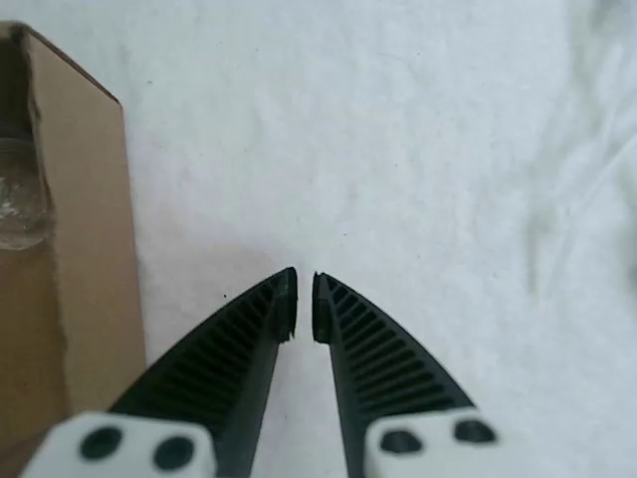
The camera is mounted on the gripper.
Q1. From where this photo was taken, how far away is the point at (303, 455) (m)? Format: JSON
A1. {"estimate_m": 0.15}

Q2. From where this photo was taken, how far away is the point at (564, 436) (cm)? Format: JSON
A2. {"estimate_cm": 15}

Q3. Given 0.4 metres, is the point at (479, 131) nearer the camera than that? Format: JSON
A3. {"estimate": true}

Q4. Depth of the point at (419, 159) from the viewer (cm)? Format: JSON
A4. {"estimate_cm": 16}

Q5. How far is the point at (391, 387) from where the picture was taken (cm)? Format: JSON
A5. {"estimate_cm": 9}

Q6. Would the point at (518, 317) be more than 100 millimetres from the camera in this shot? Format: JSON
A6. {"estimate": true}

